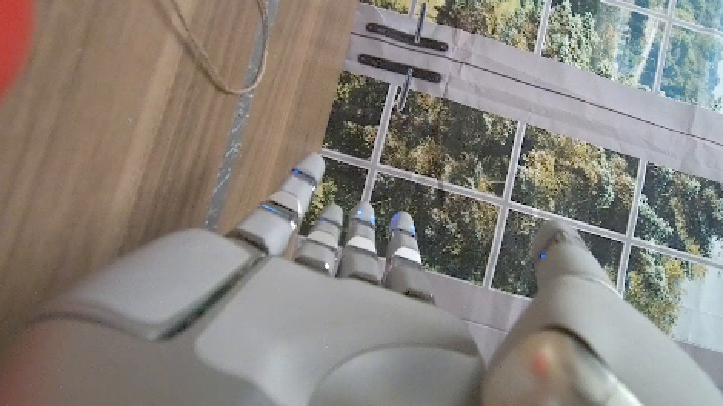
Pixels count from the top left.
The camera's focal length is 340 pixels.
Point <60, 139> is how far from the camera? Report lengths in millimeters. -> 129 mm
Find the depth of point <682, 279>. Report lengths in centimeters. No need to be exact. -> 46 cm
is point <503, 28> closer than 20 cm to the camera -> no
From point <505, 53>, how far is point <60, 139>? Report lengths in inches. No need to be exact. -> 20 in
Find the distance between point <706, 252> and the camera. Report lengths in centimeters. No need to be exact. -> 46 cm
